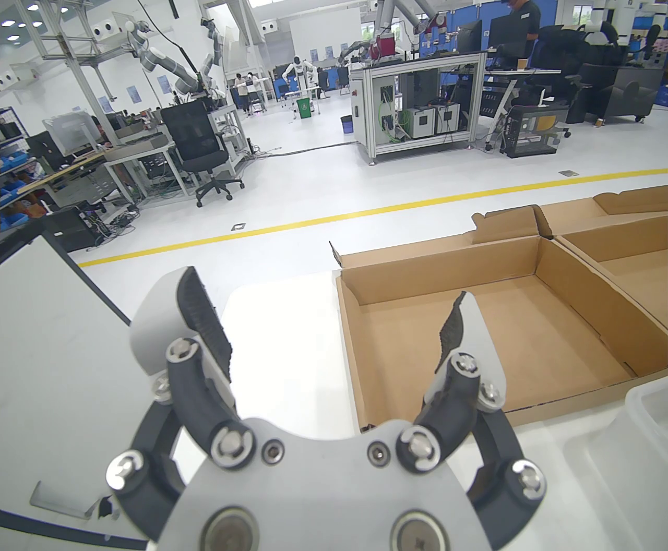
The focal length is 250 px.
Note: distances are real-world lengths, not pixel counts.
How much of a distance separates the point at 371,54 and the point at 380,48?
8.10 inches

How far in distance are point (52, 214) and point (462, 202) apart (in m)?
4.024

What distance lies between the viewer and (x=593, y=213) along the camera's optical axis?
0.532m

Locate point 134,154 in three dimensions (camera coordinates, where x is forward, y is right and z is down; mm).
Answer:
(2907, -2326, -1514)

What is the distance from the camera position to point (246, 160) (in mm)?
3919

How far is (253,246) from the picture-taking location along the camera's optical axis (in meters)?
2.010

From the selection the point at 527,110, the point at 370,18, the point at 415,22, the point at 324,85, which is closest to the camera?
the point at 527,110

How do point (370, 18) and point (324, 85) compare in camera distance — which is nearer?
point (370, 18)

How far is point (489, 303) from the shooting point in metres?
0.363

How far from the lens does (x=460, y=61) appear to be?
7.741 ft

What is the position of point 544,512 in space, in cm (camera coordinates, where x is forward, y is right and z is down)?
(18.5, 18.6, 19.9)

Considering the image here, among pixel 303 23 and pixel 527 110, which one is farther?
pixel 303 23

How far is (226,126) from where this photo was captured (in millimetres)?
3370

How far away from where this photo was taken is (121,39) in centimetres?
294.6

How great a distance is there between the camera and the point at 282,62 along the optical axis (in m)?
5.606

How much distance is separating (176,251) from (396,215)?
6.288ft

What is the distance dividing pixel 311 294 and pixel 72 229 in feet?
11.461

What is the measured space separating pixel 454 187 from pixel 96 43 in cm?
492.5

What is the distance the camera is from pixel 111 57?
317.2 cm

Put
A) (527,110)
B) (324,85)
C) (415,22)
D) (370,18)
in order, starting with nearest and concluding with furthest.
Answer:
(527,110) → (415,22) → (370,18) → (324,85)

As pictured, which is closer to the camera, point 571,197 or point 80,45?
point 571,197

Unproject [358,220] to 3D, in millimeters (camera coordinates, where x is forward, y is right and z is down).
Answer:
(2020, 273, -473)

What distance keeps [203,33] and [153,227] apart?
3.091 metres
